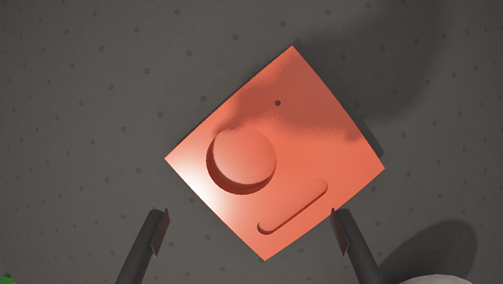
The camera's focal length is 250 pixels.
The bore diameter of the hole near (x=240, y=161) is 2.1 inches.
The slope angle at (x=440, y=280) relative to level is 71 deg.
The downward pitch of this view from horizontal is 80 deg.
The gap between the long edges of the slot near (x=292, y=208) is 0.6 inches.
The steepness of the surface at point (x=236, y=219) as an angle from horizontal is 0 deg.
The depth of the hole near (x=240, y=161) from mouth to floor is 0.4 inches.
